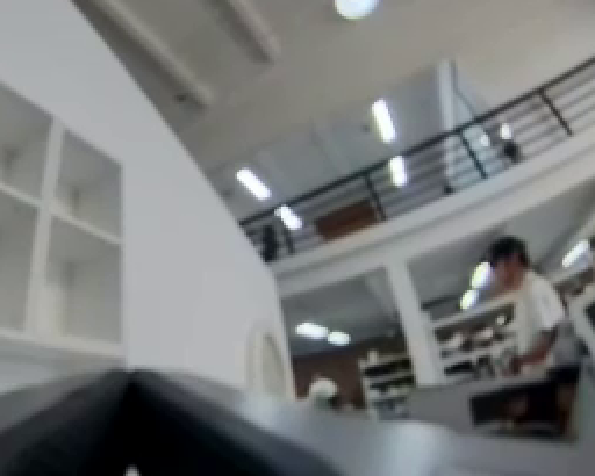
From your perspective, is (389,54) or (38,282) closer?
(38,282)

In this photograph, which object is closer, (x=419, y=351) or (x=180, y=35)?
(x=419, y=351)

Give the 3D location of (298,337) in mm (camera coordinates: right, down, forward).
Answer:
(84, 1971, 7265)

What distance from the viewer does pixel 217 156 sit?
6.132 m

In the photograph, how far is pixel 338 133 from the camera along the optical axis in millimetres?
6495

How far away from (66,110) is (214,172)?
16.949 ft

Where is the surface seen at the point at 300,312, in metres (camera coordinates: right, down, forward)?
(0.092, 1.305, 6.505)

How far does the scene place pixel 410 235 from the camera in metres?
4.713

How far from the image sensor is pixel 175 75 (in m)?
5.347

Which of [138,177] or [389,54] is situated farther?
[389,54]

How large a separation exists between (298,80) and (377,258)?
10.931 feet

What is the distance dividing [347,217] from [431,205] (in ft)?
3.758

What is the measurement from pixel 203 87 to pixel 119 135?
504.9 centimetres

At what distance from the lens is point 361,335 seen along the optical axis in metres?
7.841

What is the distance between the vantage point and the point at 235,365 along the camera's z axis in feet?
6.050

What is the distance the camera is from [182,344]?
1410 mm

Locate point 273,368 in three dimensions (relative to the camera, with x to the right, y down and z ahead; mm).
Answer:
(-123, 859, 2365)

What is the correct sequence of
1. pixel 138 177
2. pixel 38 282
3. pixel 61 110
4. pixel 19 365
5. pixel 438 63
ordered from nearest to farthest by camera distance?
pixel 38 282, pixel 19 365, pixel 61 110, pixel 138 177, pixel 438 63

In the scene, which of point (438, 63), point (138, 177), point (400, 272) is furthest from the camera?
point (438, 63)

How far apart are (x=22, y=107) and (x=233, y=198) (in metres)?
6.388

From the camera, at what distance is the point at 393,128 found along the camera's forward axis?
669.1cm

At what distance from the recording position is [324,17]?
5.717 metres

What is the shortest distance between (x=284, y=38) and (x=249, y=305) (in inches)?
206.32
